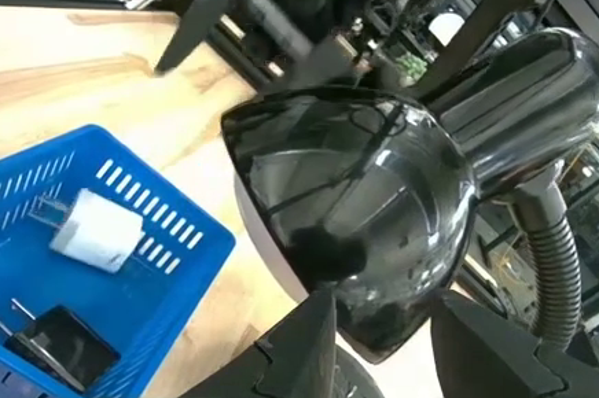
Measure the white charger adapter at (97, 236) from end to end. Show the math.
Actual span ≈ 3.9 cm
Edge pixels: (85, 262), (114, 204)
Apparent span = √((114 - 85)² + (262 - 204)²) = 65 px
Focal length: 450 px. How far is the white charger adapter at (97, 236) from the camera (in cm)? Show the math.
Depth = focal length · actual span / apparent span = 450 · 3.9 / 65 = 27.0 cm
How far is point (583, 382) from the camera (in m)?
0.063
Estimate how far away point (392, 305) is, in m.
0.165
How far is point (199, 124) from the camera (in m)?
0.489
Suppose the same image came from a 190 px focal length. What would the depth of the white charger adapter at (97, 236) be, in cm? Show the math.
Depth = focal length · actual span / apparent span = 190 · 3.9 / 65 = 11.4 cm
